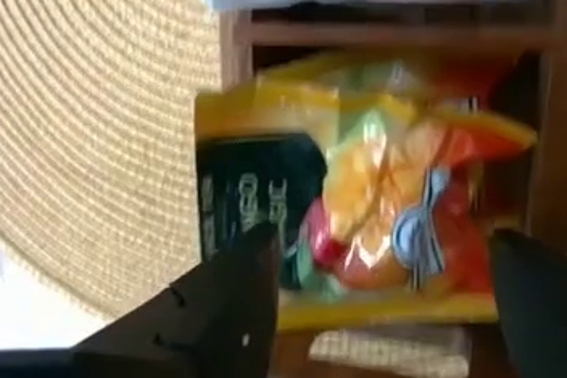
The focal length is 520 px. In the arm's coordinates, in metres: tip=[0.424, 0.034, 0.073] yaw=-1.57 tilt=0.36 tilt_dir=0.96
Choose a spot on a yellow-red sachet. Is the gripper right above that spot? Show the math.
Yellow-red sachet: pixel (379, 211)
Going straight down, the gripper lands at: (403, 233)
Offset right in the image ≈ -0.006 m
Offset up in the image ≈ 0.005 m
Image right, in the arm's axes = (cos(yaw), sin(yaw)) = (cos(-1.57), sin(-1.57)) = (0.001, -1.000)
Image up, in the arm's axes = (-sin(yaw), cos(yaw)) = (1.000, 0.001)
Move = offset right × image right + offset up × image up = -0.006 × (0.001, -1.000) + 0.005 × (1.000, 0.001) = (0.005, 0.006) m
Target = tip + move = (0.424, 0.034) + (0.005, 0.006) = (0.429, 0.040) m
Length of the move = √(0.005² + 0.006²) = 0.008 m
Lined up (within 0.02 m)? 0.008 < 0.02, so yes
